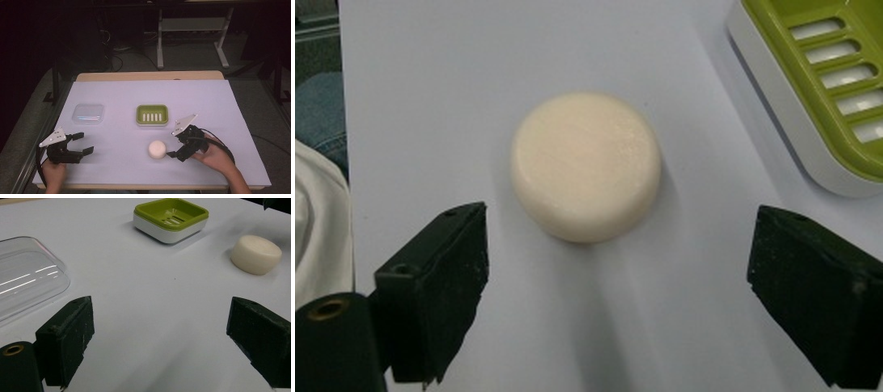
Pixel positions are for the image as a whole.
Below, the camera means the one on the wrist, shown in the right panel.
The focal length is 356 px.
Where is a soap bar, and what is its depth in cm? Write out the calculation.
Position in the image: (586, 166)
Edges: (511, 167), (661, 167)
Size in pixels = 661 - 511 = 150 px
True size: about 6.2 cm
Depth = focal length * true size / size in pixels = 356 * 6.2 / 150 = 14.7 cm
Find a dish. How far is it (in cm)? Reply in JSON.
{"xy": [841, 90], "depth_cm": 19.0}
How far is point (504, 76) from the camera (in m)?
0.202
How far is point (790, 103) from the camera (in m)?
0.171
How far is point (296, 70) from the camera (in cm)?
98.2
